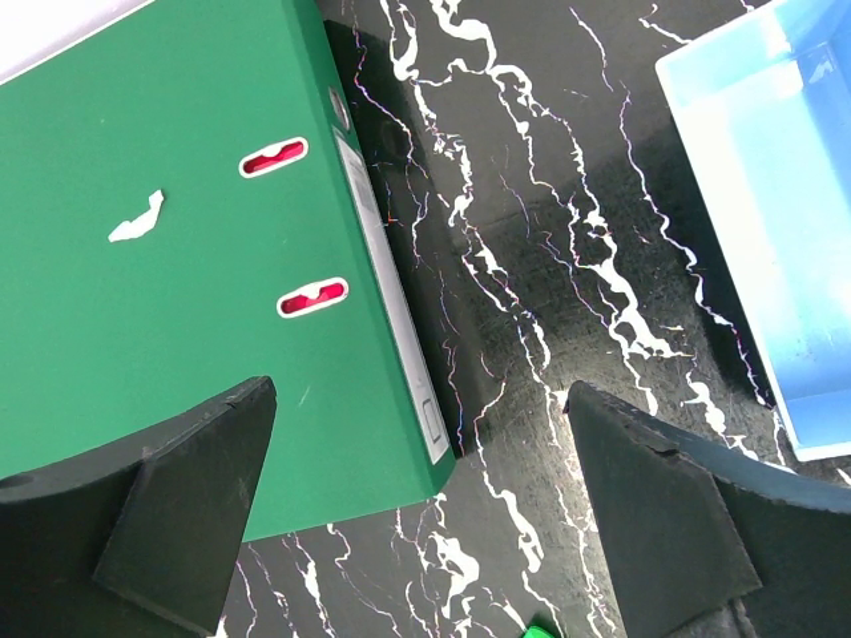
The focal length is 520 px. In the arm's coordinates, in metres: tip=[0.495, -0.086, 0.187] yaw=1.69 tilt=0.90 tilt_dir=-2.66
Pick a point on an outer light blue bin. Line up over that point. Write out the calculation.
Outer light blue bin: pixel (758, 96)
Spot straight below the gripper: (544, 346)
Gap right in the picture ≈ 0.103 m
Gap up in the picture ≈ 0.129 m
Picture right, in the arm's axes = (cos(yaw), sin(yaw)) = (cos(1.69), sin(1.69)) = (-0.119, 0.993)
Picture up, in the arm's axes = (-sin(yaw), cos(yaw)) = (-0.993, -0.119)
Move = gap right · picture right + gap up · picture up = 0.103 · (-0.119, 0.993) + 0.129 · (-0.993, -0.119) = (-0.140, 0.087) m
New position = tip + move = (0.495, -0.086) + (-0.140, 0.087) = (0.355, 0.001) m
Distance to move = √((-0.140)² + 0.087²) = 0.165 m
Lined up already (within 0.02 m)? 0.165 ≥ 0.02, so no
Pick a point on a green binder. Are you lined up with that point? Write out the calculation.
Green binder: pixel (188, 255)
Spot straight below the gripper: (544, 346)
Gap right in the picture ≈ -0.181 m
Gap up in the picture ≈ 0.050 m
Picture right, in the arm's axes = (cos(yaw), sin(yaw)) = (cos(1.69), sin(1.69)) = (-0.119, 0.993)
Picture up, in the arm's axes = (-sin(yaw), cos(yaw)) = (-0.993, -0.119)
Move = gap right · picture right + gap up · picture up = -0.181 · (-0.119, 0.993) + 0.050 · (-0.993, -0.119) = (-0.028, -0.186) m
New position = tip + move = (0.495, -0.086) + (-0.028, -0.186) = (0.467, -0.272) m
Distance to move = √((-0.028)² + (-0.186)²) = 0.188 m
Lined up (within 0.02 m)? 0.188 ≥ 0.02, so no
